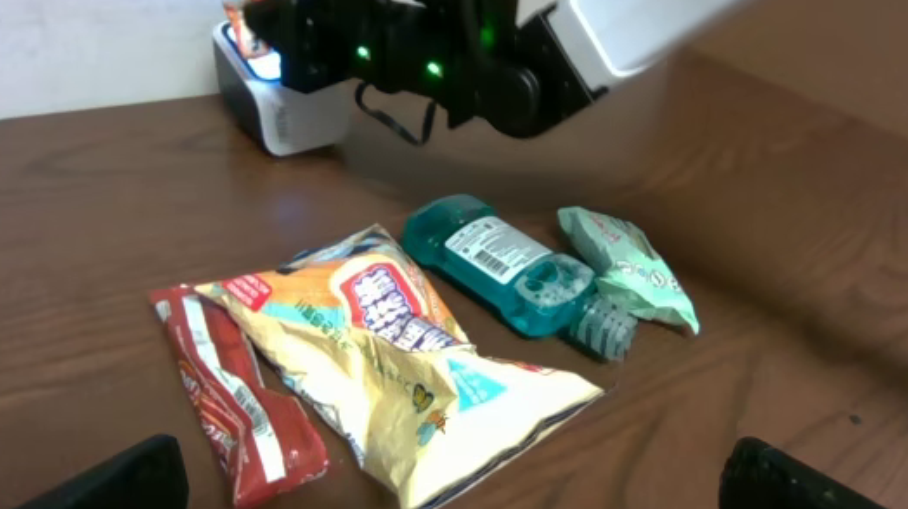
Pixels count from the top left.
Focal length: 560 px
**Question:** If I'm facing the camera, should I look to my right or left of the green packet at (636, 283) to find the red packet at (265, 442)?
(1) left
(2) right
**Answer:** (2) right

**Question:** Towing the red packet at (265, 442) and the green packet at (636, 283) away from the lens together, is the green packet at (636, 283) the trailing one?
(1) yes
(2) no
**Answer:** (2) no

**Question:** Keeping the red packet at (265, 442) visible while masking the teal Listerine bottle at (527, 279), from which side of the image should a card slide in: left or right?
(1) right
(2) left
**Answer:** (1) right

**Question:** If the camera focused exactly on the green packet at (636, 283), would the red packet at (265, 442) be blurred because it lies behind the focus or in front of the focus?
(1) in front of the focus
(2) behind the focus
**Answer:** (1) in front of the focus

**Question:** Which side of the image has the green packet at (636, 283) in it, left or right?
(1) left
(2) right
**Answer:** (2) right

